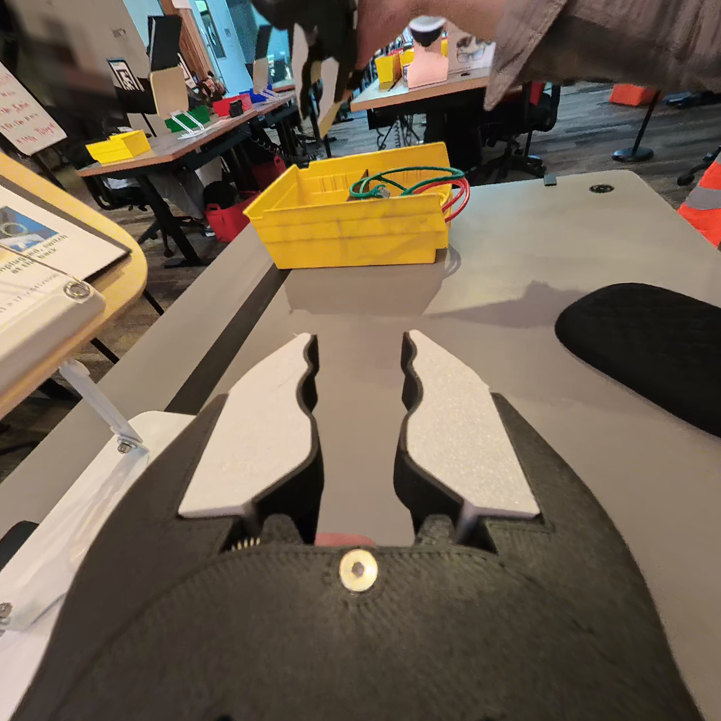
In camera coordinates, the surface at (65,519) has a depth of 27.2 centimeters.
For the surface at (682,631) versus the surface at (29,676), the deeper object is the surface at (29,676).
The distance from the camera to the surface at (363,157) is 53.7 centimeters.
